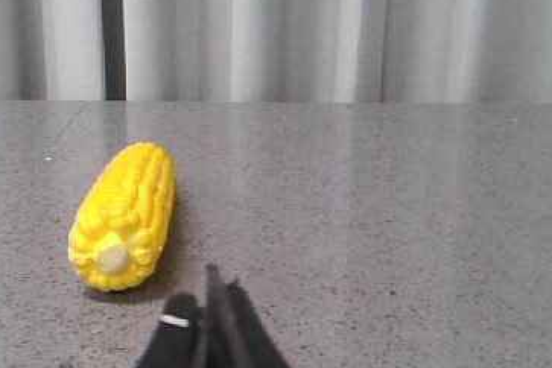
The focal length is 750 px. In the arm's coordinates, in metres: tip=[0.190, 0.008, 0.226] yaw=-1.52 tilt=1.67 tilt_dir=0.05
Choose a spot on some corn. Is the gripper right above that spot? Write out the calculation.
Corn: pixel (117, 236)
Going straight down, the gripper lands: below the image
Error right in the image ≈ -0.046 m
Error up in the image ≈ 0.233 m
Image right, in the arm's axes = (cos(yaw), sin(yaw)) = (cos(-1.52), sin(-1.52)) = (0.051, -0.999)
Image up, in the arm's axes = (-sin(yaw), cos(yaw)) = (0.999, 0.051)
Move = error right · image right + error up · image up = -0.046 · (0.051, -0.999) + 0.233 · (0.999, 0.051) = (0.230, 0.058) m
Goal = tip + move = (0.190, 0.008) + (0.230, 0.058) = (0.420, 0.066) m
Distance to move = √(0.230² + 0.058²) = 0.237 m
Lined up (within 0.02 m)? 0.237 ≥ 0.02, so no
